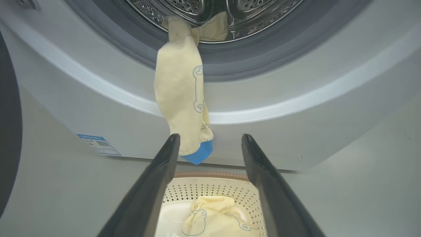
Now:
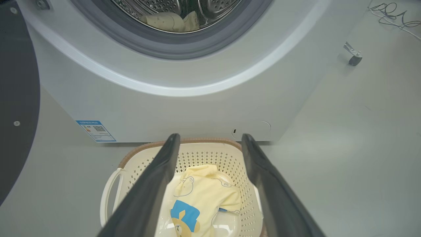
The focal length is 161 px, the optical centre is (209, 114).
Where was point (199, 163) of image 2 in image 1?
[213, 193]
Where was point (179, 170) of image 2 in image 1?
[190, 197]
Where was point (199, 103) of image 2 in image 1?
[222, 130]
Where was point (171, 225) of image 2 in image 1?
out of view
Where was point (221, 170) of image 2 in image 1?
[238, 202]
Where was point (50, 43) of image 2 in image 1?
[37, 52]
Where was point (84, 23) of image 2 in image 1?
[81, 28]
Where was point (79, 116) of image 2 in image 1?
[80, 130]
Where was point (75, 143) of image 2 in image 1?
[78, 150]
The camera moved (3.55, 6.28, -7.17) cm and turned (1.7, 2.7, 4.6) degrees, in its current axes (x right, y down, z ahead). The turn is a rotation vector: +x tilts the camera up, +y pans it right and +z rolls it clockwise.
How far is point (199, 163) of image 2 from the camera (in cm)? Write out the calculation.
Match in image 1: (213, 193)
Lens distortion: small
Without the rotation = (213, 193) rotated by (-1.7, -2.7, -4.6) degrees = (212, 199)
Shift in y = 199 - 163 = 36 px
Pixels from centre = 199 - 114 = 85 px
Depth = (focal length · move down - pixels from centre · move ahead) / shift = (161 · 6.28 - 85 · (-7.17)) / 36 = (1011.08 - (-609.45)) / 36 = 1620.53 / 36 = 45.0 cm
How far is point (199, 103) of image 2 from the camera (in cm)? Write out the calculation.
Match in image 1: (222, 130)
Lens distortion: small
Without the rotation = (222, 130) rotated by (-1.7, -2.7, -4.6) degrees = (216, 134)
Shift in y = 134 - 103 = 31 px
Pixels from centre = 134 - 114 = 20 px
Depth = (focal length · move down - pixels from centre · move ahead) / shift = (161 · 6.28 - 20 · (-7.17)) / 31 = (1011.08 - (-143.4)) / 31 = 1154.48 / 31 = 37.2 cm
